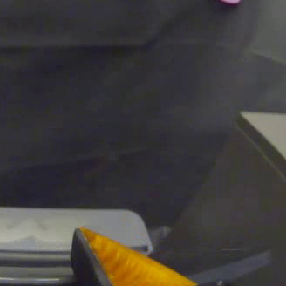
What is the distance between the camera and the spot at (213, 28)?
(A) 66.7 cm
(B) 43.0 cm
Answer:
B
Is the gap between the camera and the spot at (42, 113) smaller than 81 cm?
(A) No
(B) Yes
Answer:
B
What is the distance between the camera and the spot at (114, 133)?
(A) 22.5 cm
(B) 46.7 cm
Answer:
B
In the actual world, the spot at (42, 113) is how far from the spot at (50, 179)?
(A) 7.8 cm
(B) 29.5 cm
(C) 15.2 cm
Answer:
C
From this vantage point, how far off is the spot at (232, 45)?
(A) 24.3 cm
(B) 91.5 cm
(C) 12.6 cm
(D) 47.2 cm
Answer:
D
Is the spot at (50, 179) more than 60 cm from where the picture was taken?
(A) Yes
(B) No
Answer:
B
